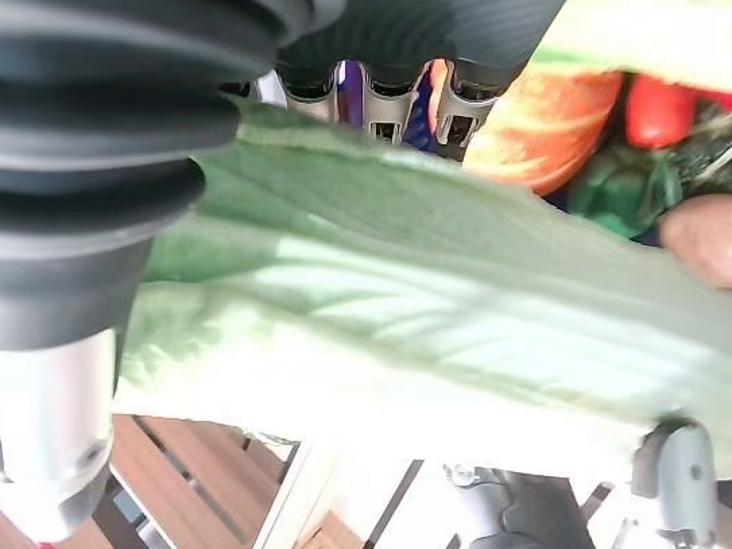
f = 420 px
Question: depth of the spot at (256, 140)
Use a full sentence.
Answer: The scene depth at the spot at (256, 140) is 10.2 cm.

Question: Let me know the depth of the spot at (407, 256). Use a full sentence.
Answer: The spot at (407, 256) appears at a camera distance of 10.3 cm.

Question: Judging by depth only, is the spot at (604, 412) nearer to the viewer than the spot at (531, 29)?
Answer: No

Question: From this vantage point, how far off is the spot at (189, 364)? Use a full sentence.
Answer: The z-distance from the camera to the spot at (189, 364) is 8.8 cm.

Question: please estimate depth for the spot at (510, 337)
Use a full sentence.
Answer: The distance between the lens and the spot at (510, 337) is 11.0 cm.

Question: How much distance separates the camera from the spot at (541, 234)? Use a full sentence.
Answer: The image puts the spot at (541, 234) at a depth of 11.6 cm.

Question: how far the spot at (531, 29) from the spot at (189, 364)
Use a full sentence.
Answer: The estimated distance from the spot at (189, 364) to the spot at (531, 29) is 9.9 cm.

